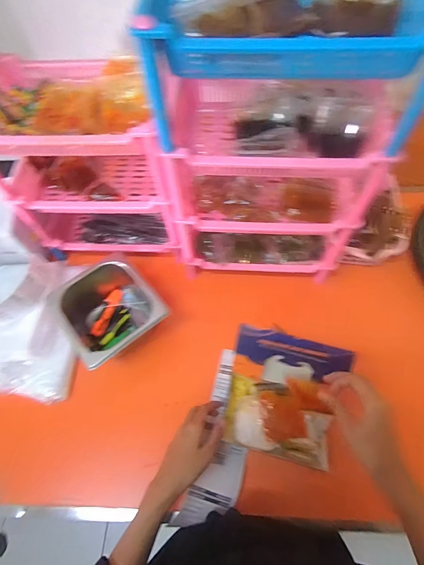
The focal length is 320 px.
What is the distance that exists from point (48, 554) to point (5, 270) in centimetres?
117.6

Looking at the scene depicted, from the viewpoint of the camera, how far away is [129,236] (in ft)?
2.41

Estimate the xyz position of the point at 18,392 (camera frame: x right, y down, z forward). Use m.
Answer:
(-0.341, 0.193, 0.570)

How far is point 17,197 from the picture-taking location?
0.59m

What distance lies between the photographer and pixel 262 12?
36.9 cm

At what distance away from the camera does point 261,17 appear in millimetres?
369

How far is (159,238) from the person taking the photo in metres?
0.72

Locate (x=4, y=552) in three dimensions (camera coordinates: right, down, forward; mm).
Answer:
(-730, 948, 1138)

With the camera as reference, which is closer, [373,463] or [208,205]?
[373,463]

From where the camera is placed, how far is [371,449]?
370 mm

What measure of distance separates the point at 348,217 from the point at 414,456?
0.50 m

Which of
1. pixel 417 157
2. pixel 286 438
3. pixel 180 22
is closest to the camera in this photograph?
pixel 180 22

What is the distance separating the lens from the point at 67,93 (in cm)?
50.4

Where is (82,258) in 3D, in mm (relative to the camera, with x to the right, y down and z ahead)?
(-305, -56, 761)

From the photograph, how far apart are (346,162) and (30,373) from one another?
618 mm

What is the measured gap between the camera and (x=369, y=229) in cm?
63.5

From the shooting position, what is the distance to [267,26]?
14.54 inches

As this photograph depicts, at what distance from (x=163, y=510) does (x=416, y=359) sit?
1.915 feet

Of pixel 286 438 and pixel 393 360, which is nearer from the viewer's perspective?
pixel 286 438

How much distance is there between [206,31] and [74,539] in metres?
1.67

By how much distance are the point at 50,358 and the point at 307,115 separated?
1.948ft

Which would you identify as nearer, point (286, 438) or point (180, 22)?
point (180, 22)

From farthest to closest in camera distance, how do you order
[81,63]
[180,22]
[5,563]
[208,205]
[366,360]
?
1. [5,563]
2. [366,360]
3. [81,63]
4. [208,205]
5. [180,22]
